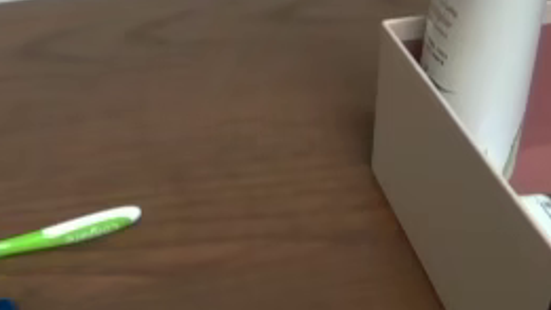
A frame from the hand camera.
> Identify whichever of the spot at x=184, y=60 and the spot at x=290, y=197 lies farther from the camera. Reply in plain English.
Probably the spot at x=184, y=60.
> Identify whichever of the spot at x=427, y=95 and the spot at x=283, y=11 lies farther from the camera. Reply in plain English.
Probably the spot at x=283, y=11.
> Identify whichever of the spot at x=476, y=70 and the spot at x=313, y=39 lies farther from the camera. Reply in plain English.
Probably the spot at x=313, y=39.
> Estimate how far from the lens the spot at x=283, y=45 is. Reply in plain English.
About 50.1 centimeters.
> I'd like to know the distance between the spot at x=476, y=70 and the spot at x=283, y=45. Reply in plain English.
Approximately 23.3 centimeters.
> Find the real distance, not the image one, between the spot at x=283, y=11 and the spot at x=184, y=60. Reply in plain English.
Roughly 10.4 centimeters in a straight line.
